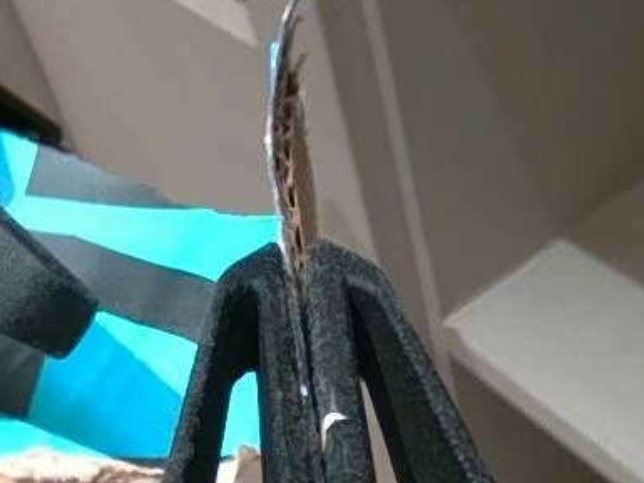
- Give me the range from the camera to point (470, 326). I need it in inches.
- 16.5 in.
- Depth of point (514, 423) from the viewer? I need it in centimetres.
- 49.5 cm.
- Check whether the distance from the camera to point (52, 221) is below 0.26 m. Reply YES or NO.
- YES.
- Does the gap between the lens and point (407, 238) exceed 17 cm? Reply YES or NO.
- YES.
